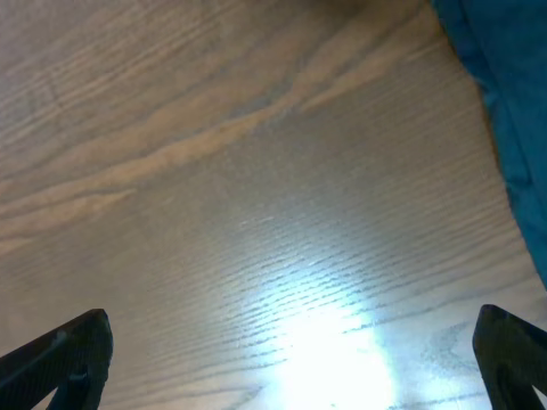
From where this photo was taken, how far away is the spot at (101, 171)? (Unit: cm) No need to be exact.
The distance between the camera and the spot at (101, 171) comes out to 29 centimetres.
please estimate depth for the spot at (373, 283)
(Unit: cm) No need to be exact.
In camera coordinates, the spot at (373, 283) has a depth of 26 centimetres.
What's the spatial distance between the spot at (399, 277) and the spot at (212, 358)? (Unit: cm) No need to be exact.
The distance of the spot at (399, 277) from the spot at (212, 358) is about 16 centimetres.
